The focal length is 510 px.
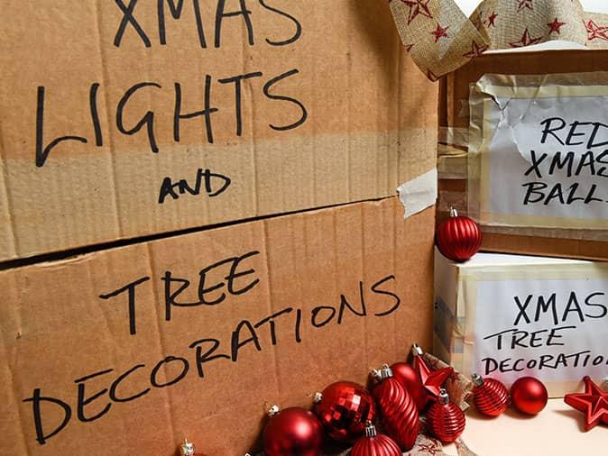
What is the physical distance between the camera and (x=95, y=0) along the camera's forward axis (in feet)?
1.44

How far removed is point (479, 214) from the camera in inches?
27.3

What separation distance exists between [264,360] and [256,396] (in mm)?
45

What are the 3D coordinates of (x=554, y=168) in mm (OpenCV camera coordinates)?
(323, -77, 655)

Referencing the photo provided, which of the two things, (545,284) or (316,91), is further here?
(545,284)

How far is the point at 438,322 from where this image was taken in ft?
2.41

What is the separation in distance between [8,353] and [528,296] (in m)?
0.61

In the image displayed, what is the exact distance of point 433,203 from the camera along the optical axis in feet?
2.21

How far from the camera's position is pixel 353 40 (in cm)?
57

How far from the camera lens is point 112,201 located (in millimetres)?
480

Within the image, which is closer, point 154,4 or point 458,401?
point 154,4

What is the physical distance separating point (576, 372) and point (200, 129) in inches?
23.9

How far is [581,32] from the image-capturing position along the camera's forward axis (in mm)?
567

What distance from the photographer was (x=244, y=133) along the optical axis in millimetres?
532

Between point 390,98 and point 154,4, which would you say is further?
point 390,98

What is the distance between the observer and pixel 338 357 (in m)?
0.65

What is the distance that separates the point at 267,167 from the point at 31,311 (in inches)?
10.5

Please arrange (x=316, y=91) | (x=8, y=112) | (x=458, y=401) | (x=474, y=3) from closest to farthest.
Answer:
(x=8, y=112) → (x=316, y=91) → (x=458, y=401) → (x=474, y=3)

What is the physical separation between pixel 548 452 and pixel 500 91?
45 cm

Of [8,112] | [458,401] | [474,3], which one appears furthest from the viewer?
[474,3]

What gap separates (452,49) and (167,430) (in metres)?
0.52

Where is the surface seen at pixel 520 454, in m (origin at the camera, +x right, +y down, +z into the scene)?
(0.26, 0.28, 0.62)

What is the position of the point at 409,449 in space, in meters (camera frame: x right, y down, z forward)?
(0.13, 0.27, 0.62)
